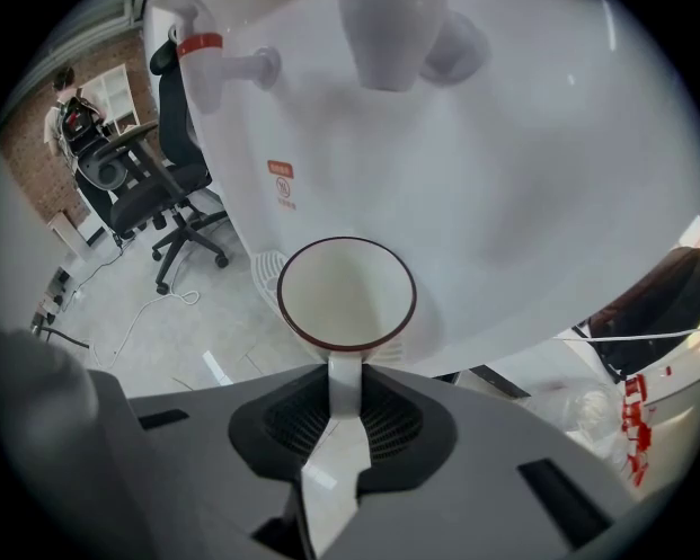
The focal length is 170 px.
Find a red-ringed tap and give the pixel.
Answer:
(215, 56)

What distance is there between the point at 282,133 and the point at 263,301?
0.704 m

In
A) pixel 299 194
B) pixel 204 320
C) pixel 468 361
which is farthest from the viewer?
pixel 204 320

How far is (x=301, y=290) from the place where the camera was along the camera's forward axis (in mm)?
102

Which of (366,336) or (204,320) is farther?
(204,320)

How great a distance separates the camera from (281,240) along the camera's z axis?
18.5cm

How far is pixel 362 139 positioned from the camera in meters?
0.064

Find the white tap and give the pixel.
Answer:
(387, 45)

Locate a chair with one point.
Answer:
(173, 101)

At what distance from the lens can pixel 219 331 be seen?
590 millimetres

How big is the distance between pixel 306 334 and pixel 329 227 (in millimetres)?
74

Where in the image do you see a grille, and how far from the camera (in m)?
[266,269], 0.214 m

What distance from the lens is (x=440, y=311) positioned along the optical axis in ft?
0.292

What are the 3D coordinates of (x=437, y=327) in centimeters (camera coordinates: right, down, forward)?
(5.4, 2.9, 9.5)

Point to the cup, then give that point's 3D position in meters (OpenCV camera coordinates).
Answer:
(345,290), at (-0.003, 0.006, 0.105)

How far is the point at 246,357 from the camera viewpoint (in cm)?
55.1

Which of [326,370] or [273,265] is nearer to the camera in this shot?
[326,370]

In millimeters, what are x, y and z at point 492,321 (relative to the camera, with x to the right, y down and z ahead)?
(70, 21, 69)

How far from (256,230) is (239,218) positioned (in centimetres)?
2.5

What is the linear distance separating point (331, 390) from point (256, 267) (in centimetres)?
19.5

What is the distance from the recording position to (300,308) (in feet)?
0.316

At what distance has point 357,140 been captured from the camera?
0.066 metres
